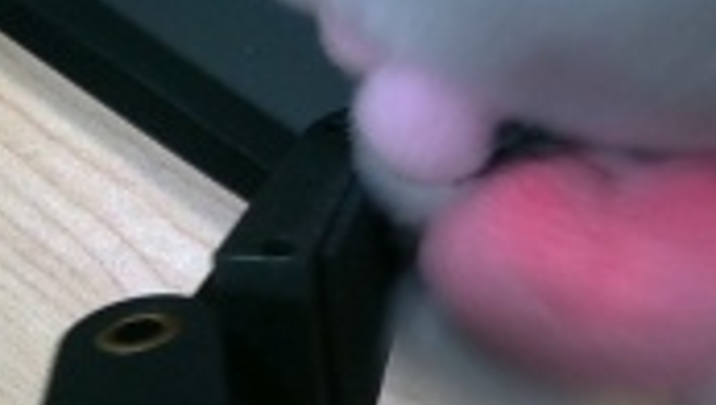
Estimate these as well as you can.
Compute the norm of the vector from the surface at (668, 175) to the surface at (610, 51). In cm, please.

about 1.5 centimetres

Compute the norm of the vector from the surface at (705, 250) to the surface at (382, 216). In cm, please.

about 3.3 centimetres

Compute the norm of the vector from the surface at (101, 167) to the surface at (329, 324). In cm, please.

about 12.7 centimetres

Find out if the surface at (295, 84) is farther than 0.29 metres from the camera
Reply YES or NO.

NO

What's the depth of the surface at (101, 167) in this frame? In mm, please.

about 196 millimetres

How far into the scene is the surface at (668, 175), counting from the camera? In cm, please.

about 7.3 centimetres

